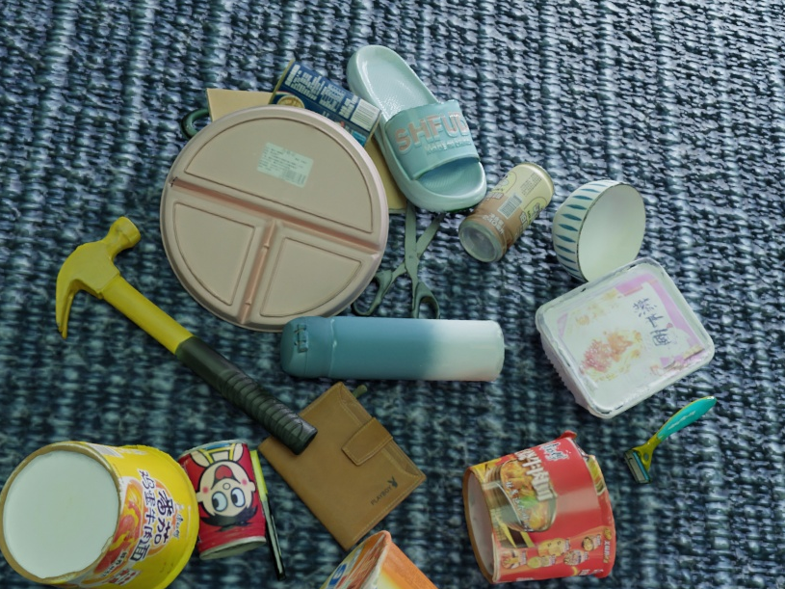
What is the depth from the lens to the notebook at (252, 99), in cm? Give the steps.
Edges: (206, 92), (402, 194)
Actual span across the view ≈ 24.1 cm
Span in the image = √((402 - 206)² + (194 - 92)²) = 221 px
Focal length ≈ 880 px
Distance = focal length · actual span / span in the image = 880 · 24.1 / 221 = 96.0 cm
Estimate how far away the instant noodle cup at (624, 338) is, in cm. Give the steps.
Edges: (557, 373), (685, 299)
Actual span across the view ≈ 15.9 cm
Span in the image = √((685 - 557)² + (373 - 299)²) = 148 px
Distance = focal length · actual span / span in the image = 880 · 15.9 / 148 = 94.5 cm
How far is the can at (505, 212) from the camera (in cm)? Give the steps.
Edges: (545, 169), (468, 253)
Actual span across the view ≈ 12.7 cm
Span in the image = √((545 - 468)² + (253 - 169)²) = 114 px
Distance = focal length · actual span / span in the image = 880 · 12.7 / 114 = 98.0 cm
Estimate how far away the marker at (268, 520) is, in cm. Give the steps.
Edges: (253, 449), (282, 580)
Actual span across the view ≈ 12.4 cm
Span in the image = √((282 - 253)² + (580 - 449)²) = 134 px
Distance = focal length · actual span / span in the image = 880 · 12.4 / 134 = 81.4 cm
